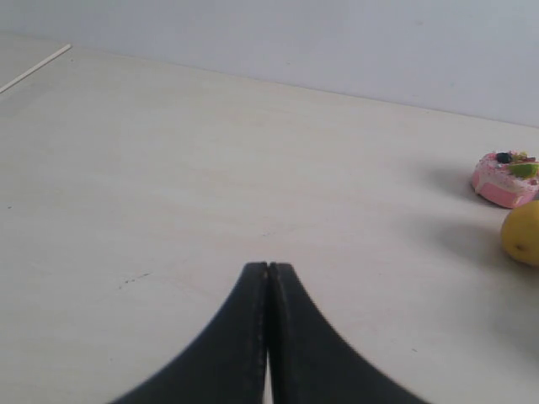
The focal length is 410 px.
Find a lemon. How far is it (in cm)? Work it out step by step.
Pixel: (522, 235)
Opposite edges: (519, 207), (519, 262)
Span in pixels = 262 − 207 = 55 px
Actual span ≈ 4.9 cm
Depth = focal length × actual span / span in pixels = 410 × 4.9 / 55 = 36.5 cm
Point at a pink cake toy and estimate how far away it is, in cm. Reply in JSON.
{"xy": [504, 178], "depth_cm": 43.3}
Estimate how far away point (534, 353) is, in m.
0.301
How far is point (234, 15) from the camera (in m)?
0.619
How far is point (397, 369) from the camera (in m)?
0.281
